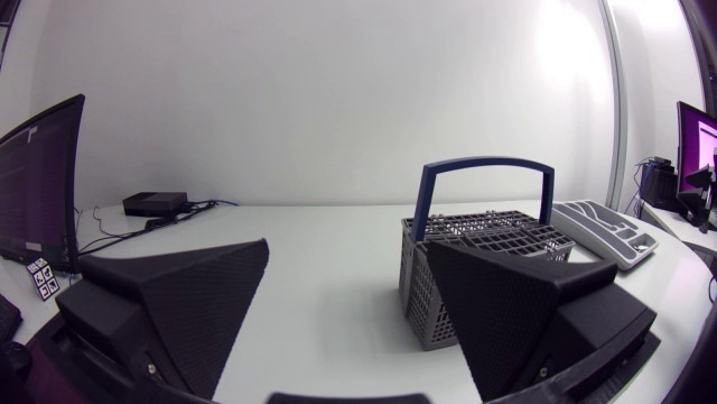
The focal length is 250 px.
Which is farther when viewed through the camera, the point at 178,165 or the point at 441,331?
the point at 178,165

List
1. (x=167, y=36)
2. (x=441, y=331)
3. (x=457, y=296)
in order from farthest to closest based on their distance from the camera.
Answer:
(x=167, y=36) → (x=441, y=331) → (x=457, y=296)

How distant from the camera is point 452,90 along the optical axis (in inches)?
29.38

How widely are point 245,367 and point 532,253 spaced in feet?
1.148

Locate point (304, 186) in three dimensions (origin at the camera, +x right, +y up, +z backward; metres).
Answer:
(-0.140, -0.012, -0.802)

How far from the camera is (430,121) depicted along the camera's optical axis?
0.768 m

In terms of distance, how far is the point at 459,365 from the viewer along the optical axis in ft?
0.696

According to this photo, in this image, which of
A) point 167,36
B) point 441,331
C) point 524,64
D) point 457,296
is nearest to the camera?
point 457,296

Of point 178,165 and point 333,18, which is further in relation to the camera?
point 178,165

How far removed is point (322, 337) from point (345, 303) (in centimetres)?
7.7

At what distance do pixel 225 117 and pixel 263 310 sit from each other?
25.28 inches

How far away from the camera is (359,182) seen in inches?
31.68

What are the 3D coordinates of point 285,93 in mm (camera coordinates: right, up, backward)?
(-194, 276, -733)

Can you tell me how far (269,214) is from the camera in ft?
2.348

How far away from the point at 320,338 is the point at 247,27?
0.863 metres

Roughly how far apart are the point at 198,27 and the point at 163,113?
1.107 ft

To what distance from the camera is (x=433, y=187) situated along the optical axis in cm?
26.3

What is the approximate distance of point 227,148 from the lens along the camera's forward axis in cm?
76.4

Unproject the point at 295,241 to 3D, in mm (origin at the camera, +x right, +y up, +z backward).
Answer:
(-117, -130, -545)

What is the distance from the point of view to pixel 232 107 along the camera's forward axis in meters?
0.734

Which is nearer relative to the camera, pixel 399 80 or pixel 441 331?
pixel 441 331

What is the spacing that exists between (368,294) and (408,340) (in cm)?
11.2

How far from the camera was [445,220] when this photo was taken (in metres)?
0.344
